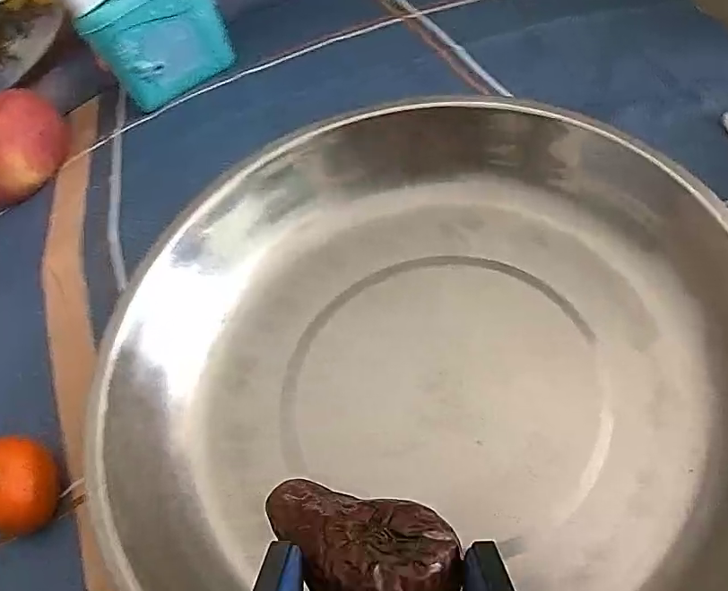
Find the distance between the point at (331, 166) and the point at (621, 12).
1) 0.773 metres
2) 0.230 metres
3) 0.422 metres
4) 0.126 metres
2
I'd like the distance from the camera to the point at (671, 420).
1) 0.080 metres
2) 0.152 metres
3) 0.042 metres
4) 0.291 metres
2
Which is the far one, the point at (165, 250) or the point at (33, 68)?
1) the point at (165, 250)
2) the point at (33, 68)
2
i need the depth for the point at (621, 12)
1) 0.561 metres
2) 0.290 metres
2
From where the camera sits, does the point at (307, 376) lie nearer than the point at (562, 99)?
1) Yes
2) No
1
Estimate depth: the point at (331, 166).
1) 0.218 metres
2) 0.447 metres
1
